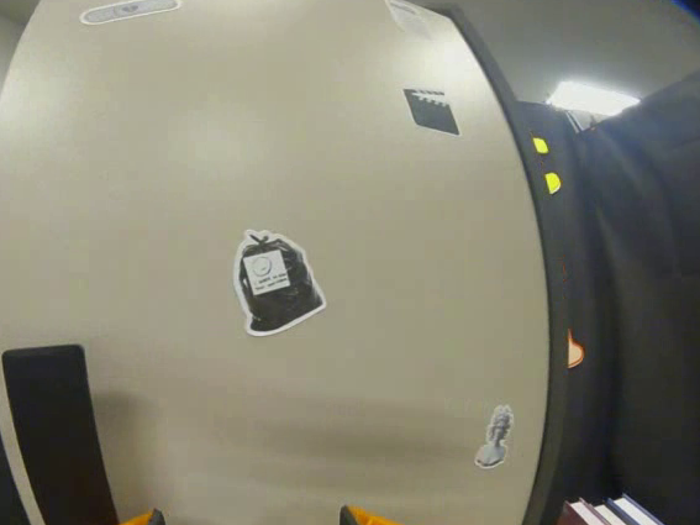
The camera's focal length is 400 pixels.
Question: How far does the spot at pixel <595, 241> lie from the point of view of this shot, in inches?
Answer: The depth is 40.9 inches.

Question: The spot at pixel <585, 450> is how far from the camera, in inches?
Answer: About 33.3 inches.

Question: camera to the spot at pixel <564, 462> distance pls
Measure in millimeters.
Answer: Its depth is about 842 millimeters.

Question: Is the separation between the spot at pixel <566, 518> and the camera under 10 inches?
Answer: No.

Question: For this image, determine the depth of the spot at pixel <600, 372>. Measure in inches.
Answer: I'd estimate 36.0 inches.

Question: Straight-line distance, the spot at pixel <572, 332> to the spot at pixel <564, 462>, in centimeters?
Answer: I get 38.7 centimeters.

